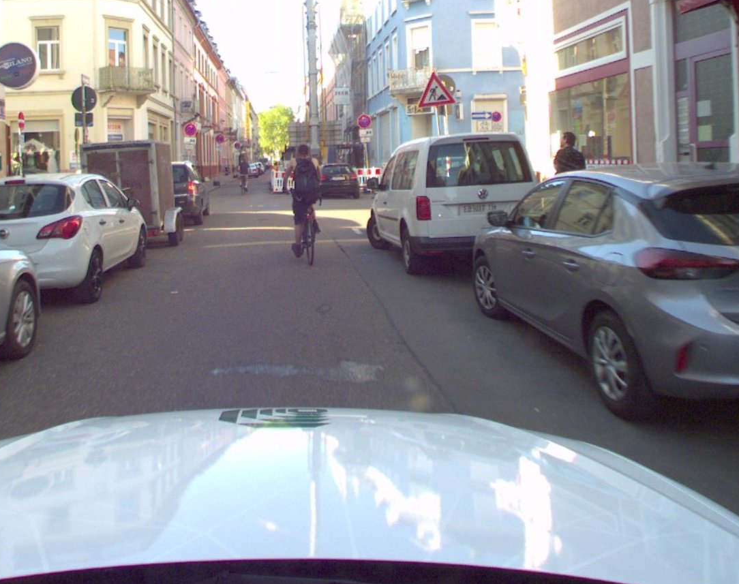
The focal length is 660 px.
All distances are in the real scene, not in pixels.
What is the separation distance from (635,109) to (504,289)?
20.6ft

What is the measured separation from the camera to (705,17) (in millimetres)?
9451

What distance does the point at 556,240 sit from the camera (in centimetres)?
494

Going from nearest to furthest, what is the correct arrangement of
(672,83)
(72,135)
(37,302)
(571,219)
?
(571,219) < (37,302) < (672,83) < (72,135)

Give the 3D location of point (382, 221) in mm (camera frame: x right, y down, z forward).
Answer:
(156, -1166, 10992)

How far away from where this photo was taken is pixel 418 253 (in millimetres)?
8925

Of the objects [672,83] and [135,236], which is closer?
[135,236]

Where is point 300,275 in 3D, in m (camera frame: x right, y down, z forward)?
(-0.95, -0.22, 8.75)

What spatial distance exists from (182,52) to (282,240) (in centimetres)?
3326

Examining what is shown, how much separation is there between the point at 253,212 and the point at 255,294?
39.1 feet

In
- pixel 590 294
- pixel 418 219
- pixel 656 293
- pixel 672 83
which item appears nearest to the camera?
pixel 656 293

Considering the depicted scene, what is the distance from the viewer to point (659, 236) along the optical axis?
4.01 metres

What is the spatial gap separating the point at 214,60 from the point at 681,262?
62936mm

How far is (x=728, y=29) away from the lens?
892 cm

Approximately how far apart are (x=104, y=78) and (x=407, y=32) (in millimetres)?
13545

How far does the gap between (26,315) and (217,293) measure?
265cm

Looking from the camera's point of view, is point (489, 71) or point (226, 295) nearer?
point (226, 295)

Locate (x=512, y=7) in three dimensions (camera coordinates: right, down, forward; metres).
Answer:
(3.36, -6.65, 15.48)

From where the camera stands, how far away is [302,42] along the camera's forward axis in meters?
35.8

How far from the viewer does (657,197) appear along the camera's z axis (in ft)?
13.6

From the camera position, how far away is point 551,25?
44.5 feet

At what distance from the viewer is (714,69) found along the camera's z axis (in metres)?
9.39
